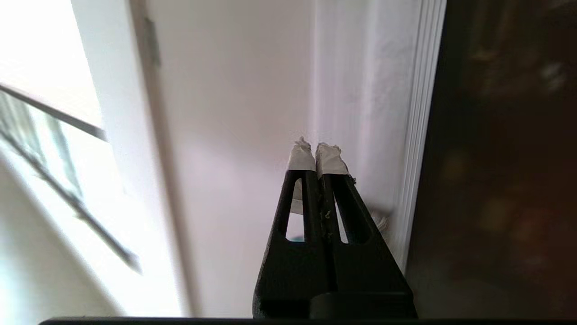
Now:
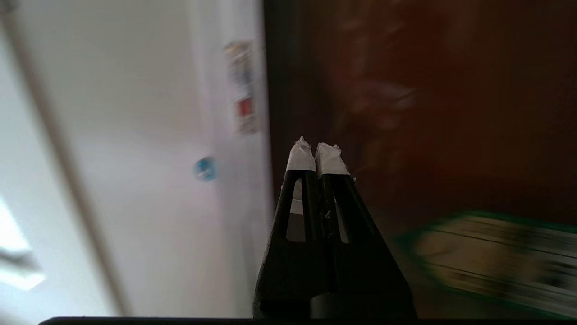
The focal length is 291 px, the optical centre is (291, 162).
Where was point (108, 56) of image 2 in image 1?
[202, 107]
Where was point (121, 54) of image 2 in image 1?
[214, 107]
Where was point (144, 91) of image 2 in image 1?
[231, 147]
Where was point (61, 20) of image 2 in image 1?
[168, 68]
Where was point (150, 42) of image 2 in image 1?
[243, 100]
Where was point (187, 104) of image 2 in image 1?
[272, 169]
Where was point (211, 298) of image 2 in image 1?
out of view
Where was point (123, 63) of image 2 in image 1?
[215, 116]
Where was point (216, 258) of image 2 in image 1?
hidden
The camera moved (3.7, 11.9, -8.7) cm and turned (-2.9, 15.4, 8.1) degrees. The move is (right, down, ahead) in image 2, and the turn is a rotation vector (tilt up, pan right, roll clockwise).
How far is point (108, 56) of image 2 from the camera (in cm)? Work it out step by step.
Same point in image 1: (202, 107)
Lens distortion: small
Without the rotation = (202, 107) rotated by (2.9, -15.4, -8.1) degrees = (95, 104)
Parallax in y = 104 − 56 = 48 px
Pixels from centre = 104 − 162 = -58 px
Depth = (focal length × move down − pixels from centre × move ahead) / parallax = (291 × 11.9 − (-58) × (-8.7)) / 48 = (3462.9 − 504.6) / 48 = 2958.3 / 48 = 61.6 cm
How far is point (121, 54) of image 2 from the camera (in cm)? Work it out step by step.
Same point in image 1: (214, 107)
Lens distortion: small
Without the rotation = (214, 107) rotated by (2.9, -15.4, -8.1) degrees = (111, 103)
Parallax in y = 103 − 54 = 49 px
Pixels from centre = 103 − 162 = -59 px
Depth = (focal length × move down − pixels from centre × move ahead) / parallax = (291 × 11.9 − (-59) × (-8.7)) / 49 = (3462.9 − 513.3) / 49 = 2949.6 / 49 = 60.2 cm
